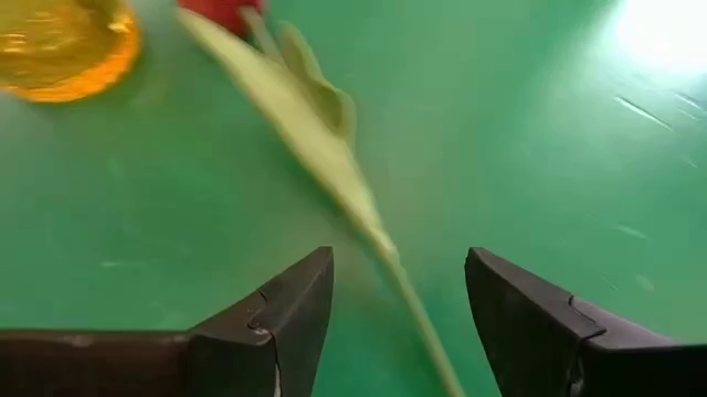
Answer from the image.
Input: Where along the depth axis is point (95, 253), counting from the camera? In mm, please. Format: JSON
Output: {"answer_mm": 137}
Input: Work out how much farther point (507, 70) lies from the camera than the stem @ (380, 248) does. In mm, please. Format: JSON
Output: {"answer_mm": 38}
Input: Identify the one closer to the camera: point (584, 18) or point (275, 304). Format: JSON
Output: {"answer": "point (275, 304)"}
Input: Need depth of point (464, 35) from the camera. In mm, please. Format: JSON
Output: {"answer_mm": 182}
